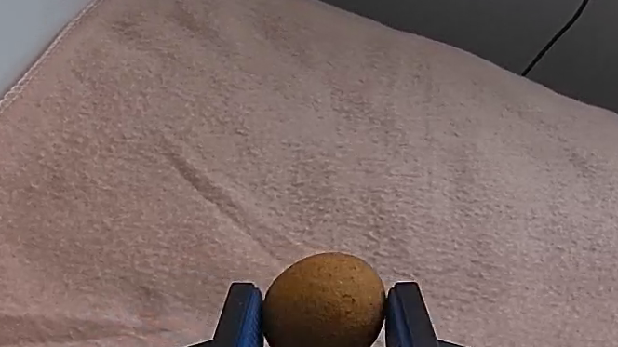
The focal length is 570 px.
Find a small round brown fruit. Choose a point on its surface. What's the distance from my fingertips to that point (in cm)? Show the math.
Where the fingertips would meet: at (323, 303), depth ≈ 13.1 cm
Small round brown fruit: at (323, 312), depth ≈ 11.0 cm
Ahead = object depth - fingertip depth = 11.0 - 13.1 = -2.1 cm
Right of the fingertips ≈ 0.0 cm
Down from the fingertips ≈ -0.4 cm
Straight-line distance = sqrt(ahead^2 + right^2 + down^2) = sqrt((-2.1)^2 + 0.0^2 + (-0.4)^2) = 2.1 cm
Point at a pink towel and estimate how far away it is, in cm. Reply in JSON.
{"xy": [429, 168], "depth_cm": 23.2}
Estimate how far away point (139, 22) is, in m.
0.24
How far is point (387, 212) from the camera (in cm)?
20.8
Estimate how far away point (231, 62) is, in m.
0.24
